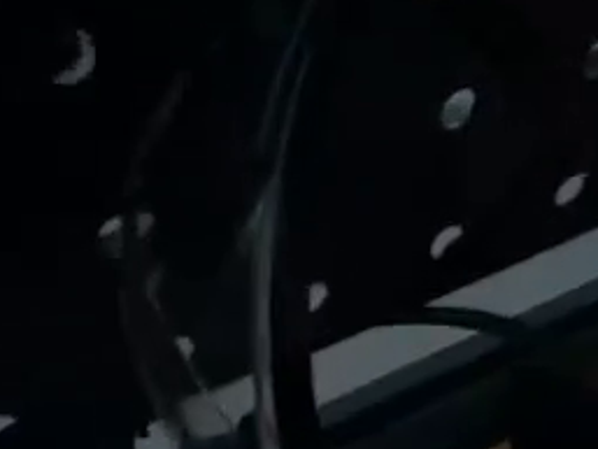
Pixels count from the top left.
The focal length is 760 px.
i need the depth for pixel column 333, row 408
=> 16.7 cm
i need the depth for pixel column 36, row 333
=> 11.8 cm
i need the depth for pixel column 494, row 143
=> 14.5 cm
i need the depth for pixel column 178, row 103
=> 10.5 cm
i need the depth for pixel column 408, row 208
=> 14.4 cm
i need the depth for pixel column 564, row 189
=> 16.5 cm
